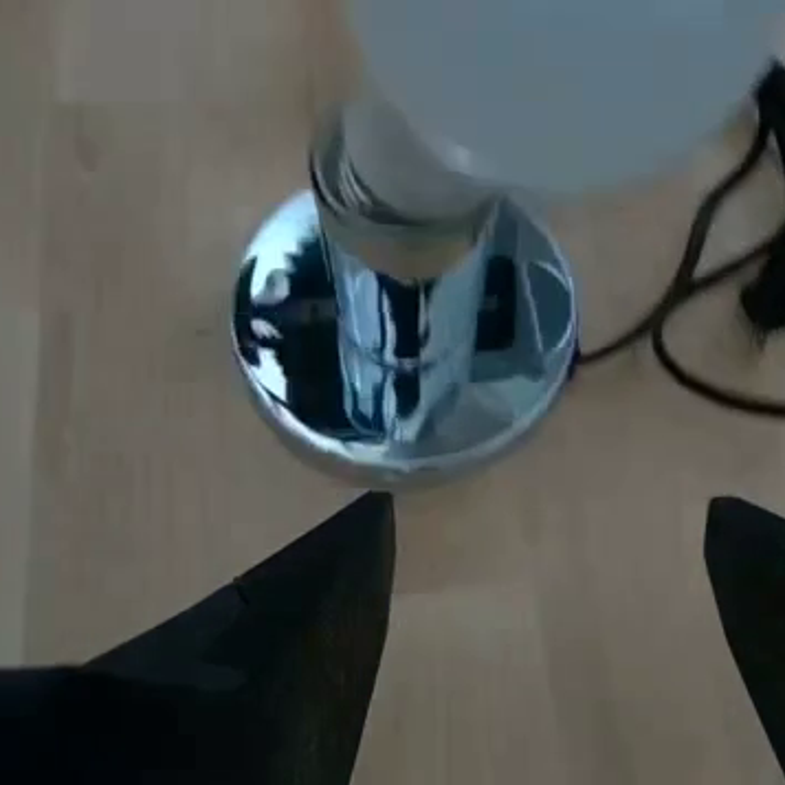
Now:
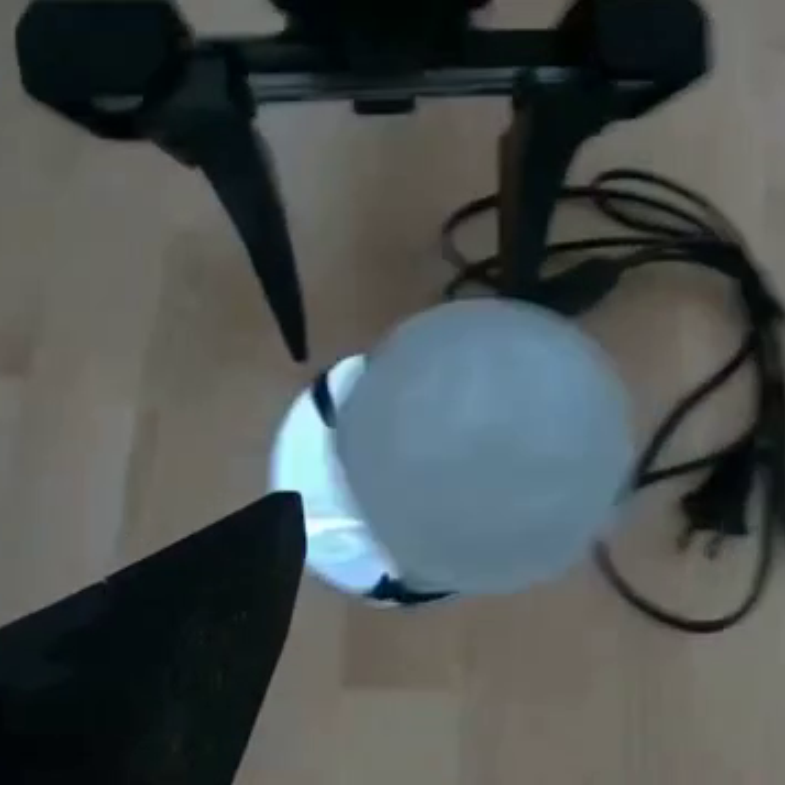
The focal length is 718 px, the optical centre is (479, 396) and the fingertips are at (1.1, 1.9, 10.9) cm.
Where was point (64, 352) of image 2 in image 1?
out of view
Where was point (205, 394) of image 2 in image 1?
[131, 276]
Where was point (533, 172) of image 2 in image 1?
out of view
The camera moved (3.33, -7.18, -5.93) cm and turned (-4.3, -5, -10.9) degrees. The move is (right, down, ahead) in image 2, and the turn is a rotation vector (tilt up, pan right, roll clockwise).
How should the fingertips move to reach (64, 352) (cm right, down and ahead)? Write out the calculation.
In image 1: out of view, so can't triangulate
Depth ≈ 28.3 cm
Right of the camera = (x − centre x) × depth / focal length = (64 − 479) × 28.3 / 718 = -16.4 cm
Down from the camera = (y − centre y) × depth / focal length = (352 − 396) × 28.3 / 718 = -1.7 cm
Offset = (right, down, depth) − fingertips = (-16.4, -1.7, 28.3) − (1.1, 1.9, 10.9) = (-17.5, -3.6, 17.4) cm
Between the fingers? no
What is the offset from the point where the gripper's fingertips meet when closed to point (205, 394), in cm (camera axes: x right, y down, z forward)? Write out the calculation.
In image 1: (131, 276)
Lens distortion: small
With the camera's turn undone = (131, 276) rotated by (4.3, 5, 10.9) degrees = (233, 168)
Disparity in y = 168 − 394 = -226 px
Pixels from centre = 168 − 396 = -228 px
Depth = (focal length × move down − pixels from centre × move ahead) / disparity = (718 × (-7.18) − (-228) × (-5.93)) / (-226) = (-5155.24 − 1352.04) / (-226) = -6507.28 / (-226) = 28.8 cm
Right of the camera = (x − centre x) × depth / focal length = (205 − 479) × 28.8 / 718 = -11.0 cm
Down from the camera = (y − centre y) × depth / focal length = (394 − 396) × 28.8 / 718 = -0.1 cm
Offset = (right, down, depth) − fingertips = (-11.0, -0.1, 28.8) − (1.1, 1.9, 10.9) = (-12.1, -2.0, 17.9) cm
Between the fingers? no
